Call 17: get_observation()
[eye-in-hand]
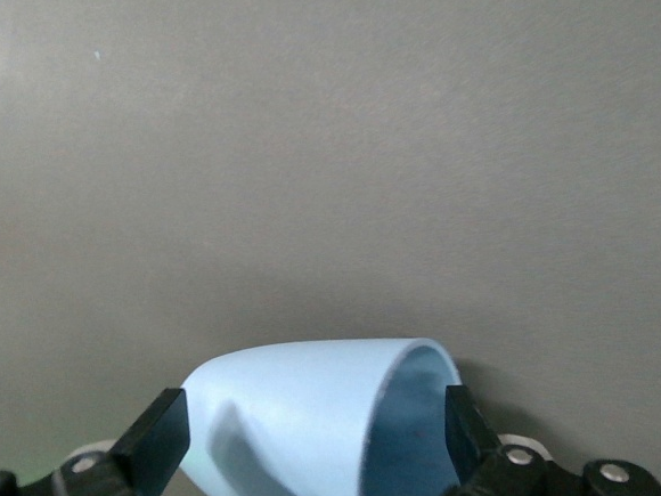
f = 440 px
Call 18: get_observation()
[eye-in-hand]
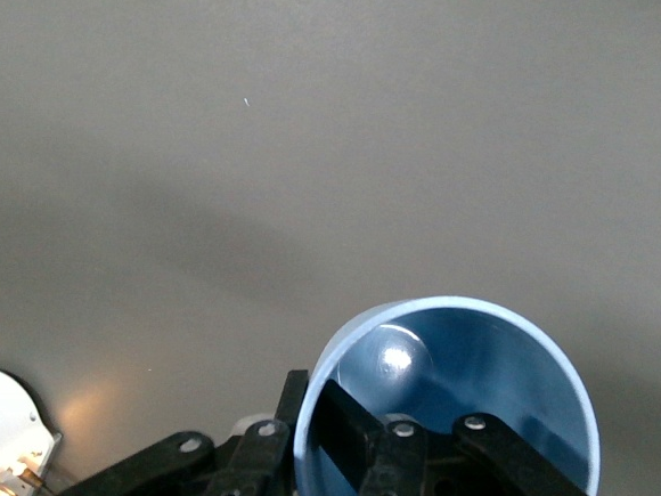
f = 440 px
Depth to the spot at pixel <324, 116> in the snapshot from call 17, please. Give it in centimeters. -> 21.5
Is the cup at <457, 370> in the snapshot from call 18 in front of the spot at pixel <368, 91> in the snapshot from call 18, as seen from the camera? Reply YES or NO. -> YES.
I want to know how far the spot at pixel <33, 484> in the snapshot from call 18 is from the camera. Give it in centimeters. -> 63.5
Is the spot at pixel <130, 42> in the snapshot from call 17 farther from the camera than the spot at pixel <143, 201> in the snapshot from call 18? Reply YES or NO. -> NO.
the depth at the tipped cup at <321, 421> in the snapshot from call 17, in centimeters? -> 12.8
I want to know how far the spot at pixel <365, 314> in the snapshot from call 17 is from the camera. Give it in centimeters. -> 20.0
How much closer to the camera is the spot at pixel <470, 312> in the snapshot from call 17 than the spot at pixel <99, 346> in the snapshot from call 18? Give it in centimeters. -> 39.8
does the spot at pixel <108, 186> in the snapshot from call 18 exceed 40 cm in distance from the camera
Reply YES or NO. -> YES.
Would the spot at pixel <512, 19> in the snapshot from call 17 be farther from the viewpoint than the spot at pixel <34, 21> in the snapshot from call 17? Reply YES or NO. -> NO.
